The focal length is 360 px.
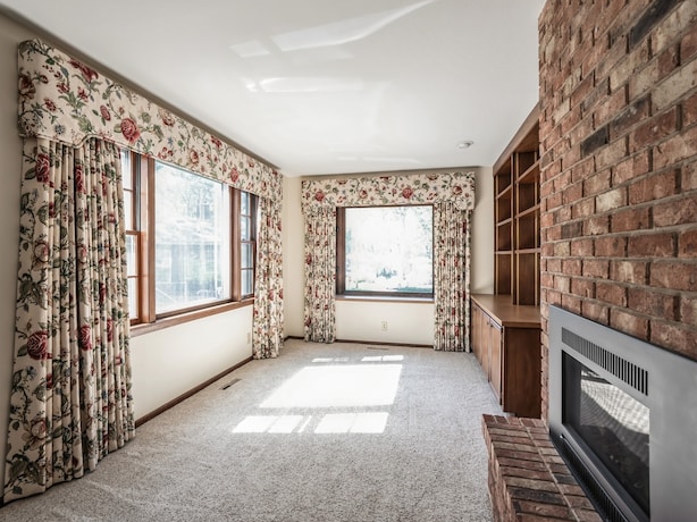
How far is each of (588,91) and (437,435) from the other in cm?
223

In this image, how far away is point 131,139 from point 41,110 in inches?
23.1

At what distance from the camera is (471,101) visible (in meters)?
2.74

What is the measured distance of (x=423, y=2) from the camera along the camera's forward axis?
1.68 m

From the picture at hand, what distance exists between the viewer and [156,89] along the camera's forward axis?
101 inches

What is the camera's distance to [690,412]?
806 millimetres

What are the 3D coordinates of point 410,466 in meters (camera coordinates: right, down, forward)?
(0.37, 1.23, 2.18)

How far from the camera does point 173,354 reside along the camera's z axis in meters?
3.08

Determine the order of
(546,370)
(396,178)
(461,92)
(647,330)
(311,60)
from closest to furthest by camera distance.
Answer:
(647,330)
(546,370)
(311,60)
(461,92)
(396,178)

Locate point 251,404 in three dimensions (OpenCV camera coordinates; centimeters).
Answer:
(-83, 122, 309)

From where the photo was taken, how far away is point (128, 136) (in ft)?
7.99

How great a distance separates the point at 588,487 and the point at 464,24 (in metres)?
2.07

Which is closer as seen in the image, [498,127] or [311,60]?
[311,60]

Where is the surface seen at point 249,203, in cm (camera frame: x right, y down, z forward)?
(-122, -70, 447)

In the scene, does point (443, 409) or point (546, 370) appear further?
point (443, 409)

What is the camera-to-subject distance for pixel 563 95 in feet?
5.16

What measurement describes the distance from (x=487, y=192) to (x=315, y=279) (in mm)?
2595

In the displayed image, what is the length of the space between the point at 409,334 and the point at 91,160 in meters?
4.01

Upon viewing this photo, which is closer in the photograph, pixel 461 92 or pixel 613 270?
pixel 613 270

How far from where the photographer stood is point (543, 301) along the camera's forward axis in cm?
185

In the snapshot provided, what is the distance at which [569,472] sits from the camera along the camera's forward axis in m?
1.37

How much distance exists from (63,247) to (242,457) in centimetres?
163

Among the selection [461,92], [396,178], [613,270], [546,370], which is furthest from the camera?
[396,178]
